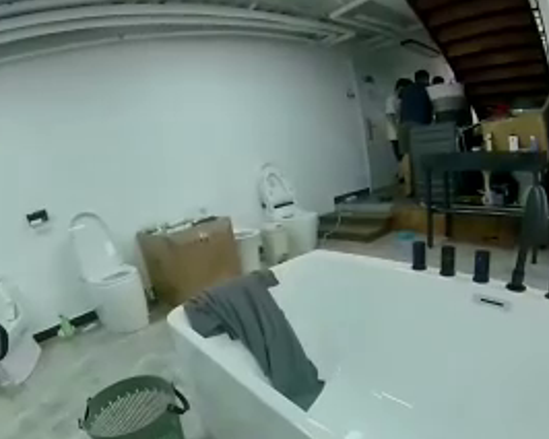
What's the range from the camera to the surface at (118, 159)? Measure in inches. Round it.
about 101 in

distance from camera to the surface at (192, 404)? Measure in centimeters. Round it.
about 118 cm

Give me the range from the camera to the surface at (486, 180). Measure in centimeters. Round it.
about 255 cm

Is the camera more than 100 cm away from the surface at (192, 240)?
yes

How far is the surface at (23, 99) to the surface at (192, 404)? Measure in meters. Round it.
about 2.63 m

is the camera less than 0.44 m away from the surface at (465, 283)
no

